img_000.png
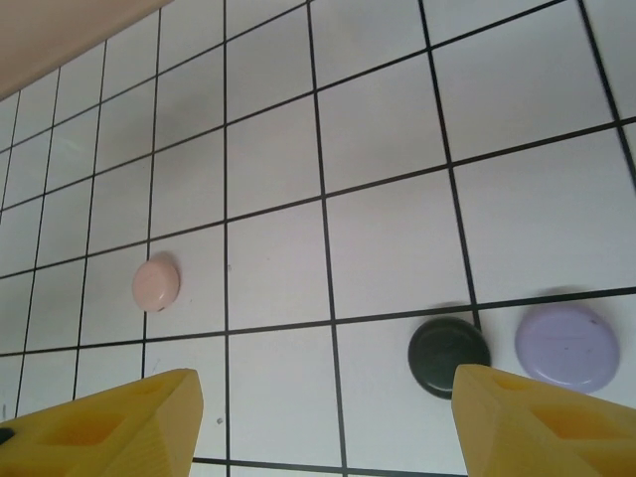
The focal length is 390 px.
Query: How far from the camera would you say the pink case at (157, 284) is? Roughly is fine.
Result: 0.36 metres
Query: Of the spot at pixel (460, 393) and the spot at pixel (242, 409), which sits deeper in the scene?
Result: the spot at pixel (242, 409)
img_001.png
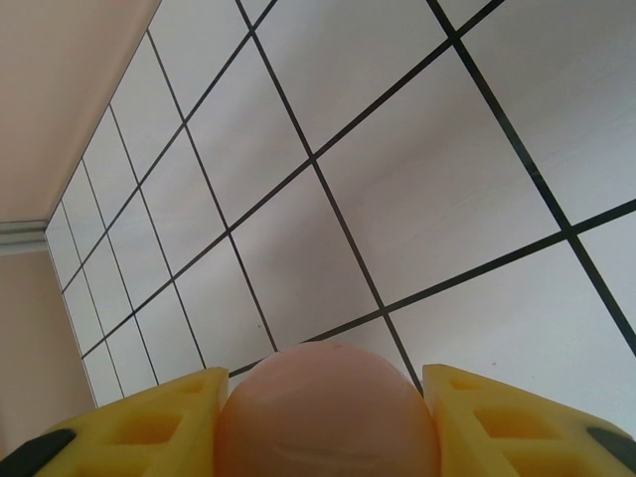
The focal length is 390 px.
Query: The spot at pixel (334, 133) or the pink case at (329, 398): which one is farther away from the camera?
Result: the spot at pixel (334, 133)
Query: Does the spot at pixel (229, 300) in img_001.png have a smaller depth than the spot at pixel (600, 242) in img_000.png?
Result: no
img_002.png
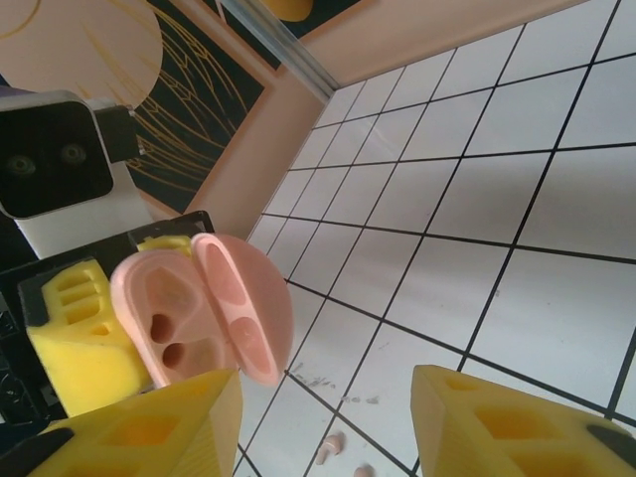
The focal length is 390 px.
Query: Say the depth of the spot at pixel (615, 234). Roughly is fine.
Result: 0.28 metres
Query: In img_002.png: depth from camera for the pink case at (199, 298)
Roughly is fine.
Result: 0.12 metres
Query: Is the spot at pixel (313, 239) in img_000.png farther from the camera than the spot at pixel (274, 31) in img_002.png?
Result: no
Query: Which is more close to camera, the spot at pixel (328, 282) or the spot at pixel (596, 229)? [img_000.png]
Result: the spot at pixel (596, 229)
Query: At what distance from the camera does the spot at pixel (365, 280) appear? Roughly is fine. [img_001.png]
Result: 0.23 metres
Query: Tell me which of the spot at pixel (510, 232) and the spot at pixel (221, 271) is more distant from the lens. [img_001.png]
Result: the spot at pixel (221, 271)
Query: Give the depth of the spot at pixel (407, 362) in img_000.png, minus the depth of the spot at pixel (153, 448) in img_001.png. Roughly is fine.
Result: 0.20 metres
